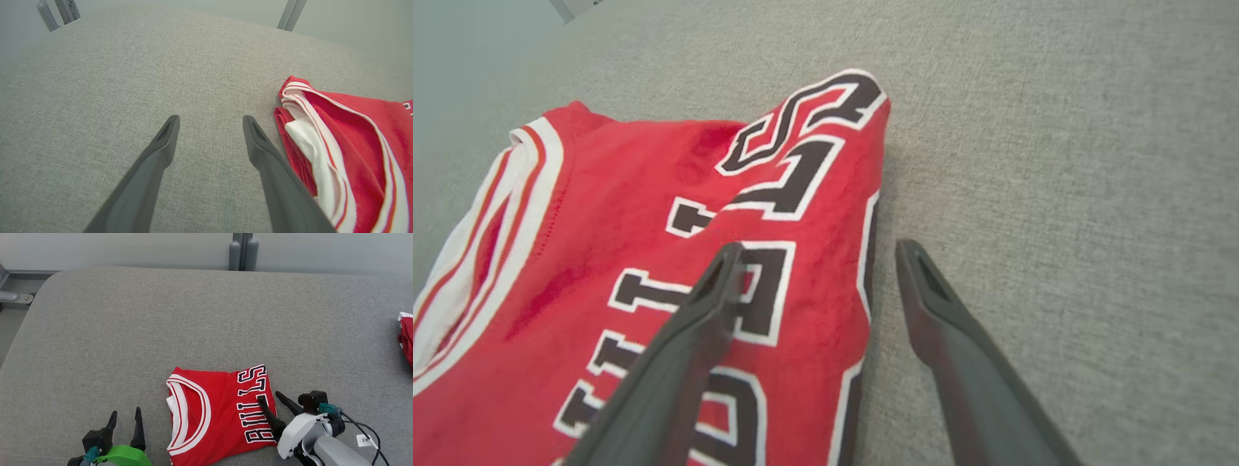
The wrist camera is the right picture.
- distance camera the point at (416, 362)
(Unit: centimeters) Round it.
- 15 centimeters
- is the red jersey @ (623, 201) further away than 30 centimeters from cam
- No
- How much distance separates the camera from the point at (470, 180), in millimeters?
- 263 millimeters
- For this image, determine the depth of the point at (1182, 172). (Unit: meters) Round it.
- 0.11 meters
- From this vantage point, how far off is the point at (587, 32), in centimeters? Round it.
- 38 centimeters
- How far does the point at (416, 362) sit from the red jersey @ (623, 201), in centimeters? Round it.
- 12 centimeters
